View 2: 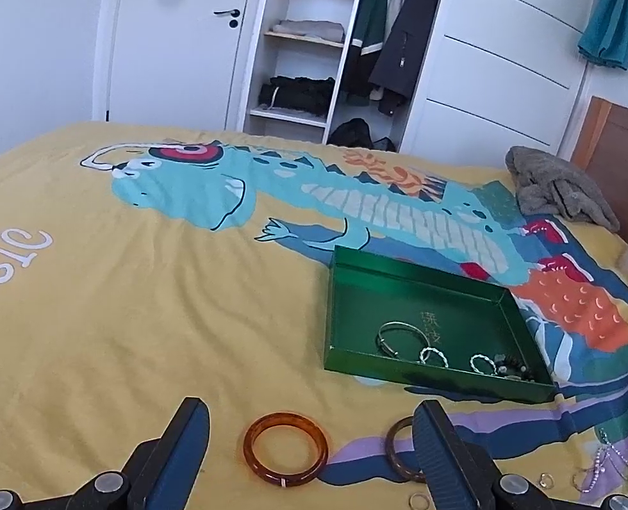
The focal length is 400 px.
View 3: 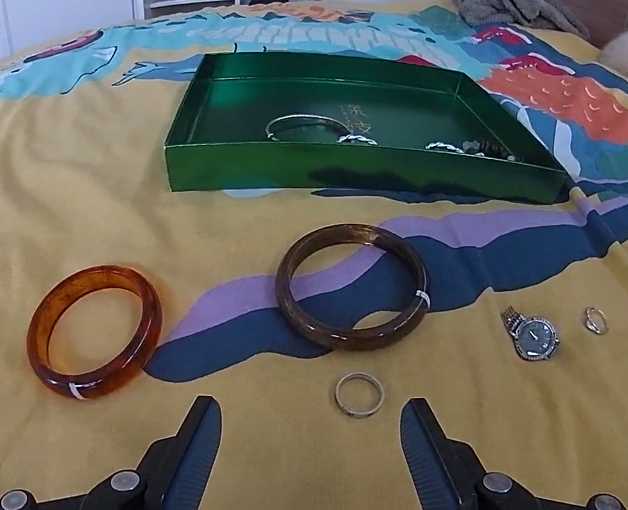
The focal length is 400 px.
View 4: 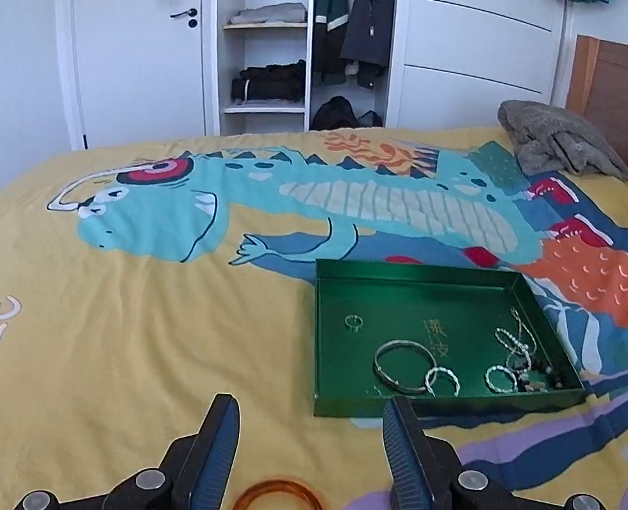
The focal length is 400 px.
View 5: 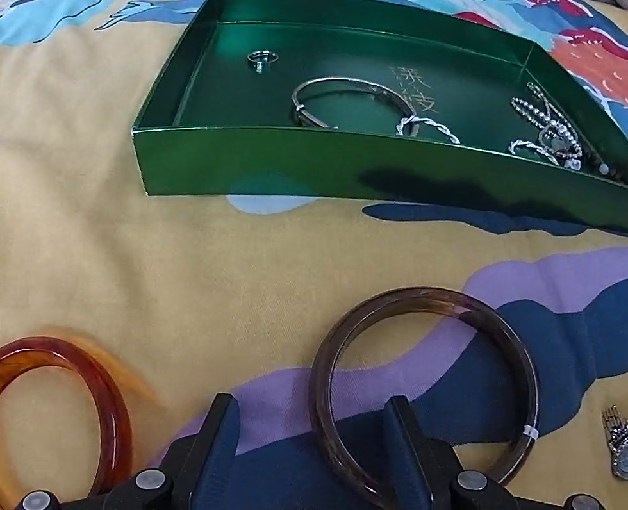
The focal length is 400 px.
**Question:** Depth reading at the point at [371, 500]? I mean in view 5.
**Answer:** It's about 0.3 feet away.

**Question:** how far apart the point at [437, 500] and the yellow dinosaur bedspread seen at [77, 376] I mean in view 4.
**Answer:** 1.4 feet or so.

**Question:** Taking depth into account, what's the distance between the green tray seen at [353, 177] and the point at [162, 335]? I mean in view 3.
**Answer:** I get 0.5 feet.

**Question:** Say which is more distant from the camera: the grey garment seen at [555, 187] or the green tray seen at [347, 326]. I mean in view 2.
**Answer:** That would be the grey garment.

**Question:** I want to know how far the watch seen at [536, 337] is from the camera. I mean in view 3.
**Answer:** Roughly 0.6 feet from the viewpoint.

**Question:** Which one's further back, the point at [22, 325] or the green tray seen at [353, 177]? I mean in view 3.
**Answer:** The green tray seen at [353, 177] is the farther one.

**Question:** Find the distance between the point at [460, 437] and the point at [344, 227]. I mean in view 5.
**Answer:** 0.3 feet

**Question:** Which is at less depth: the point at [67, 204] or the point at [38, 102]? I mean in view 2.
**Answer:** The point at [67, 204].

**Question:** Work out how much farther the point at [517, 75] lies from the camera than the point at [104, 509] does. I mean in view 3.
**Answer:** Roughly 1.5 feet farther from the camera.

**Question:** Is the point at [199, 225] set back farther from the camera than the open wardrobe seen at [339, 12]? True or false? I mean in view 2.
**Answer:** False.

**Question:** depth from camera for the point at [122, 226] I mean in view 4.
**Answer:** It's roughly 2.1 feet from the lens.

